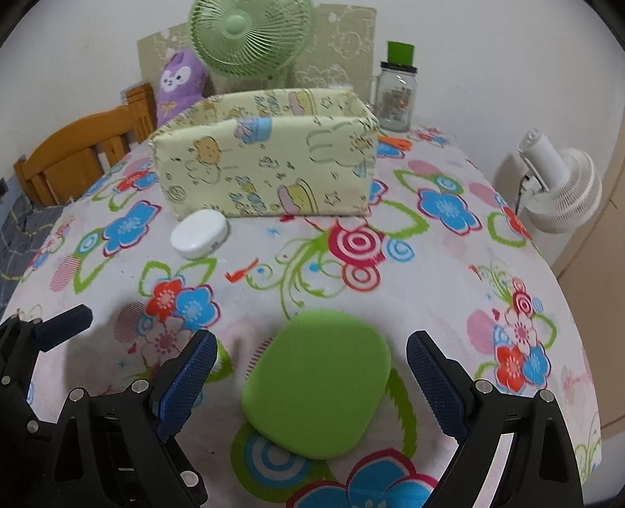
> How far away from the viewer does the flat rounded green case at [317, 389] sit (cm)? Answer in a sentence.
The distance between the lens and the flat rounded green case at [317, 389] is 12.6 centimeters.
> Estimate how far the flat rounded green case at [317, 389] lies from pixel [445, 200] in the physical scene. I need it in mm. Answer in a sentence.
The segment joining pixel [445, 200] and the flat rounded green case at [317, 389] has a length of 254 millimeters.
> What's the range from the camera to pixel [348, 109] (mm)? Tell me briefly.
The camera is separated from pixel [348, 109] by 265 millimeters.
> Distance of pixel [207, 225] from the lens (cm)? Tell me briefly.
Measured from the camera, pixel [207, 225] is 20.8 centimeters away.
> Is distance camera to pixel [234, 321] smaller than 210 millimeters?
yes
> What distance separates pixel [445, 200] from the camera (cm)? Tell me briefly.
Along the camera's viewing axis, pixel [445, 200] is 26.9 centimeters out.
